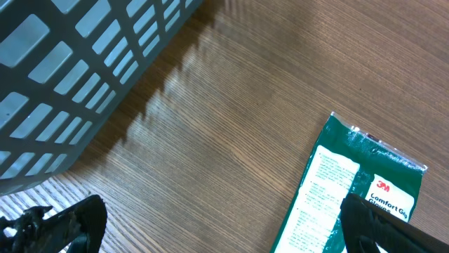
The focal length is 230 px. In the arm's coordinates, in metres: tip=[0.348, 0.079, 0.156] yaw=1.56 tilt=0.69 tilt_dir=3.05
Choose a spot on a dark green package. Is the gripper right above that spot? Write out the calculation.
Dark green package: at (337, 176)
Where the gripper would land: (214, 190)
Offset right in the picture ≈ 0.141 m
Offset up in the picture ≈ 0.017 m
Picture right, in the arm's axes = (cos(yaw), sin(yaw)) = (cos(1.56), sin(1.56)) = (0.011, 1.000)
Picture up, in the arm's axes = (-sin(yaw), cos(yaw)) = (-1.000, 0.011)
Move = offset right × picture right + offset up × picture up = 0.141 × (0.011, 1.000) + 0.017 × (-1.000, 0.011) = (-0.015, 0.141) m
Goal = tip + move = (0.348, 0.079) + (-0.015, 0.141) = (0.333, 0.220) m
Distance to move = √((-0.015)² + 0.141²) = 0.142 m
Lined up (within 0.02 m)? 0.142 ≥ 0.02, so no
